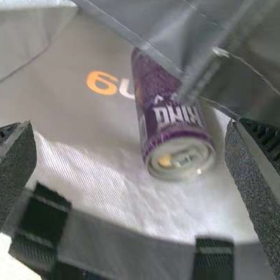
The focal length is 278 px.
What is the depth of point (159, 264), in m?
0.184
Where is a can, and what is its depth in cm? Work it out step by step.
Pixel: (167, 107)
Opposite edges: (137, 117), (200, 108)
Span in pixels = sqrt((200 - 137)^2 + (117 - 108)^2) = 64 px
True span: about 5.7 cm
Distance = focal length * true span / span in pixels = 278 * 5.7 / 64 = 24.8 cm
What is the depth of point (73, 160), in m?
0.197
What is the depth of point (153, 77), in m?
0.270
